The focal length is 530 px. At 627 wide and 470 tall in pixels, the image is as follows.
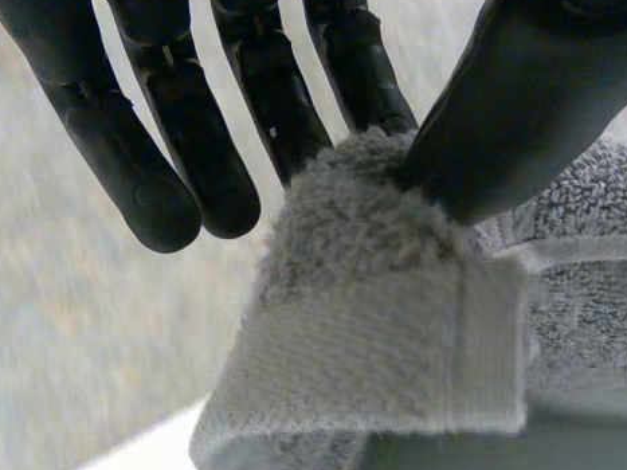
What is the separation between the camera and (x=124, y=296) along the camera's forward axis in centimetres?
54.3

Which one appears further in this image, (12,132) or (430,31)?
(430,31)

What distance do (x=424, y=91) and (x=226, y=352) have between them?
1.314 ft

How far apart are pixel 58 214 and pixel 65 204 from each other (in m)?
0.011

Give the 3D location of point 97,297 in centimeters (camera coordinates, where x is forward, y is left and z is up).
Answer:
(53.4, 22.0, -6.4)

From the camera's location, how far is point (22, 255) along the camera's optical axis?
1.670 ft

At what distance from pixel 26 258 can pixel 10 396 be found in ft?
0.445

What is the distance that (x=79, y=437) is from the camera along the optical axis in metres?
0.529

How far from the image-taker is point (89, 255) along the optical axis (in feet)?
1.741

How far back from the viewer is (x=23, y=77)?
0.507 metres

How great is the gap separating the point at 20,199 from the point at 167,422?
0.271 metres

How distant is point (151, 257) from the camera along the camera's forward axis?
55.1 centimetres

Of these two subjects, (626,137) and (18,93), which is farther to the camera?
(626,137)

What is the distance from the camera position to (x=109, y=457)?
0.530m

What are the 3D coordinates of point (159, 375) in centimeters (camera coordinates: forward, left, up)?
(55.6, 16.4, -14.9)

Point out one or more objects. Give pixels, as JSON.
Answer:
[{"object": "towel", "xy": [420, 321]}]

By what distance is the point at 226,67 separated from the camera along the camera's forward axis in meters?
0.576

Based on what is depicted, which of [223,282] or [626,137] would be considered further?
[626,137]
